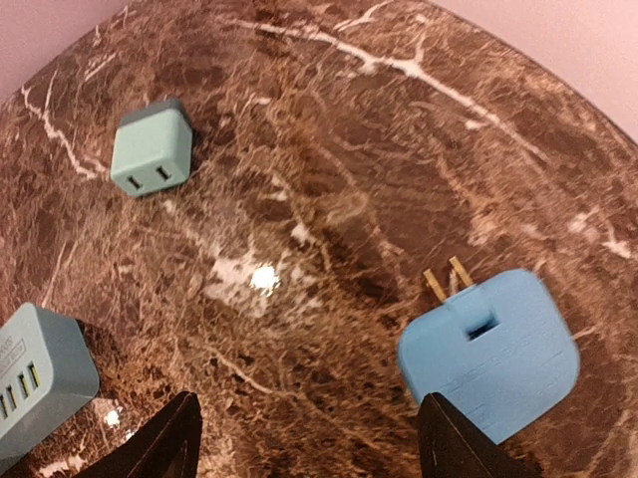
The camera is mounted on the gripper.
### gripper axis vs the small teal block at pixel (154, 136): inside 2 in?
No

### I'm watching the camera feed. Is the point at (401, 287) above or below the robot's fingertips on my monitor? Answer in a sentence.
The point at (401, 287) appears above the robot's fingertips in the photo.

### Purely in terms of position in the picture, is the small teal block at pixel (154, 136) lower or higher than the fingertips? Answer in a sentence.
The small teal block at pixel (154, 136) is higher in the picture.

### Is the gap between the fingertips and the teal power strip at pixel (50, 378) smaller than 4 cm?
No

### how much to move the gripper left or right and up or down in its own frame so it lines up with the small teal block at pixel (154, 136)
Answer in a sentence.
In gripper coordinates, pointing the fingers straight at the small teal block at pixel (154, 136) calls for a shift of 8.0 cm to the left and 6.7 cm up.

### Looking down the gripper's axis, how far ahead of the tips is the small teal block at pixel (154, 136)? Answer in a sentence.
Along the tool axis, the small teal block at pixel (154, 136) sits beyond the tool tip by 10.2 cm.

